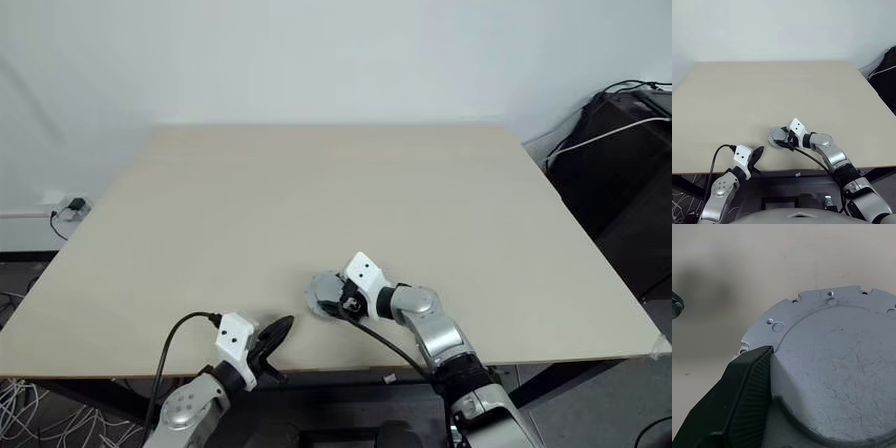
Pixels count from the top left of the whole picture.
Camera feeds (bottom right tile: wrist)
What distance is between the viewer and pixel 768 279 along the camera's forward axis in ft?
0.606

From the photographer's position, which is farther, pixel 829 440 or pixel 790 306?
pixel 790 306

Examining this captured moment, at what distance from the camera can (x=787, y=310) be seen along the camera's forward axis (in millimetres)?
112

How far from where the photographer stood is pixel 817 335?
0.100 meters

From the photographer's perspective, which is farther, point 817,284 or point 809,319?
point 817,284

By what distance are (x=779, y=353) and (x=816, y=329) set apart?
1.7 cm

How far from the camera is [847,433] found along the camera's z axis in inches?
3.11

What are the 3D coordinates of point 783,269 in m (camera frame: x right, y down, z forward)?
(0.000, -0.047, 0.187)

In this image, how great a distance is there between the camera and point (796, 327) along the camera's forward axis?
0.103 metres

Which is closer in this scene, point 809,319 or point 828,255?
point 809,319

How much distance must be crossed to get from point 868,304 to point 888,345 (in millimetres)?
21

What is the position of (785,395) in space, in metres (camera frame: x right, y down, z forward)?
(0.001, 0.020, 0.089)

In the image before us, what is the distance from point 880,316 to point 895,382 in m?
0.028

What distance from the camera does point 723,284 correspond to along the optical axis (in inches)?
7.43

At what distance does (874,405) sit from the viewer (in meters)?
0.082

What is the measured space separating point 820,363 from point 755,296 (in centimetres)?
9.8

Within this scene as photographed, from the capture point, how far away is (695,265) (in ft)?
0.663
